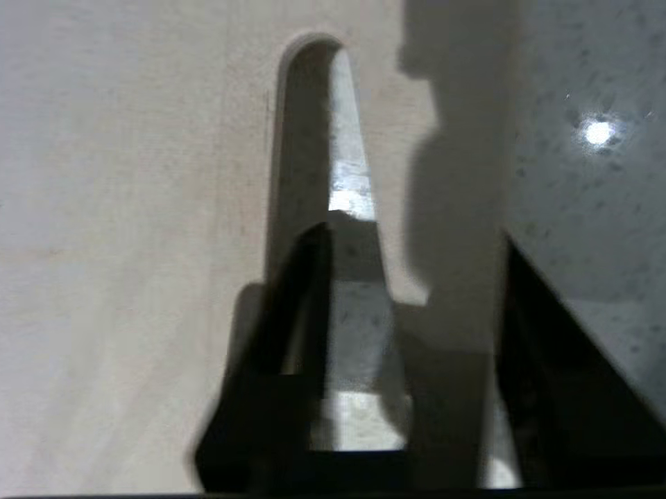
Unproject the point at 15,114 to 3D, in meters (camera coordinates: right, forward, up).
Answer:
(-0.098, 0.142, 0.042)

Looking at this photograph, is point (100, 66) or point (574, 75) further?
point (100, 66)

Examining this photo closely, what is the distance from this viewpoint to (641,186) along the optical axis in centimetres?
11.6

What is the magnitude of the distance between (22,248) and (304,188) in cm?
9.7

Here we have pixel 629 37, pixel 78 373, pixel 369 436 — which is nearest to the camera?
pixel 629 37

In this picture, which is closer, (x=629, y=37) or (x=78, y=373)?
(x=629, y=37)

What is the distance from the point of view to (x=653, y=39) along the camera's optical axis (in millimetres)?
107

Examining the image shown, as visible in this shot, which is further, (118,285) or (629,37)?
(118,285)

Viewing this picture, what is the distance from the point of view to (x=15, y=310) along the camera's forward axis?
156 mm

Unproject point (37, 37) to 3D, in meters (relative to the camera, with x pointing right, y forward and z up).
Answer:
(-0.088, 0.136, 0.063)

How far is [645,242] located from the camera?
0.119 m

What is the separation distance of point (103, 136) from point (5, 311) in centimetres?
7.2

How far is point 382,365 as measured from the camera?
129mm

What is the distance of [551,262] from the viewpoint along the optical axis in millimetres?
125

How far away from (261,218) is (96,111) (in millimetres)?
60

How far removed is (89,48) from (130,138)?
0.092 feet

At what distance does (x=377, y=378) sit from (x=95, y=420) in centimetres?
10.2

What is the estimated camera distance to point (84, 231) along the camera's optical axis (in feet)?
0.476

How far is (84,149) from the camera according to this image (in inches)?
5.50

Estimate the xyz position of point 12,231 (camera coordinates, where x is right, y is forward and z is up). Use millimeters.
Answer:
(-105, 150, 6)

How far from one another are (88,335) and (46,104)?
75 millimetres

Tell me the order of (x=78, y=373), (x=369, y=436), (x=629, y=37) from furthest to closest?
(x=78, y=373) > (x=369, y=436) > (x=629, y=37)

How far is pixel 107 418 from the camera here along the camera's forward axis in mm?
157
